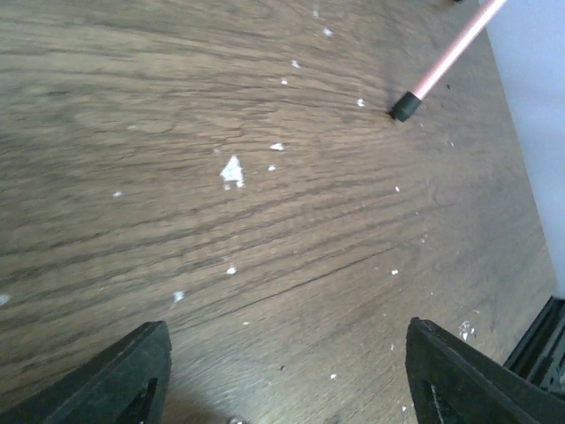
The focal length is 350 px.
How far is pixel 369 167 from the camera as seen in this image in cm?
29.9

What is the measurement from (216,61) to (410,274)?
23.3cm

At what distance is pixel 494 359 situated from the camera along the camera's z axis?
387 millimetres

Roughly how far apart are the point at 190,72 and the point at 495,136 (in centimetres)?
50.9

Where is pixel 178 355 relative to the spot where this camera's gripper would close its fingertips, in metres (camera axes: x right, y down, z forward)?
(-0.052, 0.033, 0.071)

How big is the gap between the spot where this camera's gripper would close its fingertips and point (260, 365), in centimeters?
11.1

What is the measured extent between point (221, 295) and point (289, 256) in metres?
0.054

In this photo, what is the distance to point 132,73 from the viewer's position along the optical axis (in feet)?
0.585

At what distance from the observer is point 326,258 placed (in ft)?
0.798

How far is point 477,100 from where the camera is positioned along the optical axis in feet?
1.681

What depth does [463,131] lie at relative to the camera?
1.493 feet

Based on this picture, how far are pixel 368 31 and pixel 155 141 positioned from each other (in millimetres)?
268

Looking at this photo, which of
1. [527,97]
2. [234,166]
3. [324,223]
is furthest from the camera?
[527,97]

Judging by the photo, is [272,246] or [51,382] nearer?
[51,382]

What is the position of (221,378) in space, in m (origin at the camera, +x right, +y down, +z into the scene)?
(-0.033, 0.084, 0.177)

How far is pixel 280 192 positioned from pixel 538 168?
62.5 centimetres

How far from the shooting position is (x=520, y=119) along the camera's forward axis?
2.108ft

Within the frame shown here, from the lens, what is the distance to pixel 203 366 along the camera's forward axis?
6.79 inches

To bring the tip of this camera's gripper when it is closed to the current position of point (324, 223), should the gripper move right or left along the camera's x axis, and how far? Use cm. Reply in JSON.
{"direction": "right", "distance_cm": 2.7}

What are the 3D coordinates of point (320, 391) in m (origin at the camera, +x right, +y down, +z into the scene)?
(0.022, 0.112, 0.217)

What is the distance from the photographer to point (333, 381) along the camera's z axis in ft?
0.740

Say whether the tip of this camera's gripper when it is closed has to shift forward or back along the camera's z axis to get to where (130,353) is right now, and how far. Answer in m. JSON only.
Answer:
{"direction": "back", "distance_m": 0.023}

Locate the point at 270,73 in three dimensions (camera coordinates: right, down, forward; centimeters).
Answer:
(-1.1, -10.0, 24.3)

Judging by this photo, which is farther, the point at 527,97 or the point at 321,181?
the point at 527,97

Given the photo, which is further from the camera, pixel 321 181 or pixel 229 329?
pixel 321 181

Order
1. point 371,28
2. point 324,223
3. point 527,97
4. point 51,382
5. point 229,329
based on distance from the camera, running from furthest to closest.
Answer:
point 527,97, point 371,28, point 324,223, point 229,329, point 51,382

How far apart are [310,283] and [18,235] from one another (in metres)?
0.158
